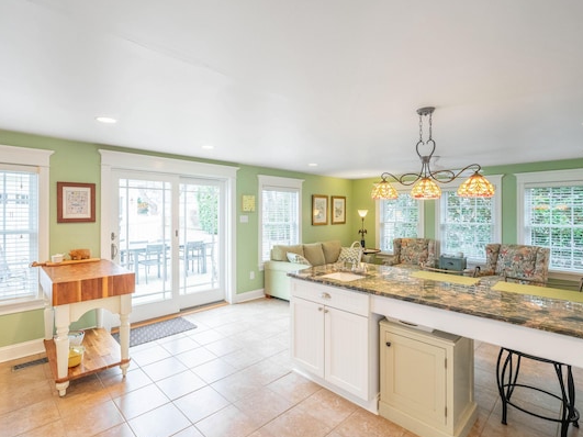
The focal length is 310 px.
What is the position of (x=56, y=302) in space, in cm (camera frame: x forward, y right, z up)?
(219, -171, -61)

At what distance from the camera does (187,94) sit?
214 cm

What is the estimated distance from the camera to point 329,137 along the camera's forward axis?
3.38m

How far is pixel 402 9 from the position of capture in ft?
4.15

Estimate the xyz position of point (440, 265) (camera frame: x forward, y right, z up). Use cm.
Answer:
(545, 255, -80)

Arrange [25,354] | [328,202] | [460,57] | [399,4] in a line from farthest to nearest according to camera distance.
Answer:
1. [328,202]
2. [25,354]
3. [460,57]
4. [399,4]

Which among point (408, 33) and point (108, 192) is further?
point (108, 192)

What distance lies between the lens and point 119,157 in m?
3.66

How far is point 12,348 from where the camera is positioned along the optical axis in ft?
9.64

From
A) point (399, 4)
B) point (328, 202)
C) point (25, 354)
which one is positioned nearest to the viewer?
point (399, 4)

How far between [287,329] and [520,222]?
415cm

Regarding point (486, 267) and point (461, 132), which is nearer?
point (461, 132)

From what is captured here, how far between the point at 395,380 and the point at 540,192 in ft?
14.9

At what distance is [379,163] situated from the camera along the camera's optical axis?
16.6 ft

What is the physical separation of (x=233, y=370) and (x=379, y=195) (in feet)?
6.92

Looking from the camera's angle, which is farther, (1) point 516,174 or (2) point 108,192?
(1) point 516,174

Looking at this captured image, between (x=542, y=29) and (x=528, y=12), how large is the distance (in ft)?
0.62

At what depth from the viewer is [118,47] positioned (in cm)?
152

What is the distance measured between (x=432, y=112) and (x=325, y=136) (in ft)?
3.64

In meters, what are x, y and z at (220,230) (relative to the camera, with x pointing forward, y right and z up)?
(4.93, -1.15, -0.19)

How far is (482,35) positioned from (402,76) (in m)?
0.47

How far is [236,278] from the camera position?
4928 millimetres

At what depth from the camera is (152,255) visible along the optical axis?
4.11m
